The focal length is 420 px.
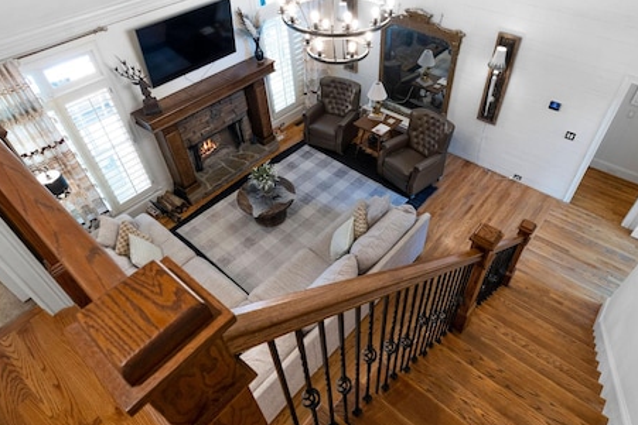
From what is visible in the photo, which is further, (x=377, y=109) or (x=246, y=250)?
(x=377, y=109)

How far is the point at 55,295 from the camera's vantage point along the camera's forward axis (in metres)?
2.14

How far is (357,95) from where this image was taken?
22.6ft

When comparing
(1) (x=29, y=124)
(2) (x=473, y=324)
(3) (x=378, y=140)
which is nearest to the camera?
(2) (x=473, y=324)

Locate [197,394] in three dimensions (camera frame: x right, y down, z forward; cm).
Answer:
(-22, 33, 78)

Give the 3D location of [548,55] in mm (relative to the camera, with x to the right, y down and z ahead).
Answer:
(2794, -1911, 4848)

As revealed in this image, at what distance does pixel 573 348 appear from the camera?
10.9 feet

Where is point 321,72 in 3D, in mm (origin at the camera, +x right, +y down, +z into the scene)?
(72, -2541, 7508)

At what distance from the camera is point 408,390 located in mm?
2187

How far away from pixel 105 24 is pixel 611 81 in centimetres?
573

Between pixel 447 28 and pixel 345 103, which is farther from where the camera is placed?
pixel 345 103

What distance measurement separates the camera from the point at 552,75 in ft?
16.1

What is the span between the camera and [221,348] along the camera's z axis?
0.76 m

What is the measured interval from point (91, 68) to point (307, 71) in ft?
11.4

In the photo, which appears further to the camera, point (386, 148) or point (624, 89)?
point (386, 148)

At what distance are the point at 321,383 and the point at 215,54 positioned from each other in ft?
15.0

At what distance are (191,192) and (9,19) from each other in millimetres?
2809

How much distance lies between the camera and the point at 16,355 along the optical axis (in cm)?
202

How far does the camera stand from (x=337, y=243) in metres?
4.48

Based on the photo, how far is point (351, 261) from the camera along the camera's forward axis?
395cm

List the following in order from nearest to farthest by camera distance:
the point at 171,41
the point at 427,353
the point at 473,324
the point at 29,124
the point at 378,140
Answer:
the point at 427,353 < the point at 473,324 < the point at 29,124 < the point at 171,41 < the point at 378,140

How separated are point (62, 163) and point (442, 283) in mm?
4480

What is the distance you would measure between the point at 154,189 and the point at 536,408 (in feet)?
17.6
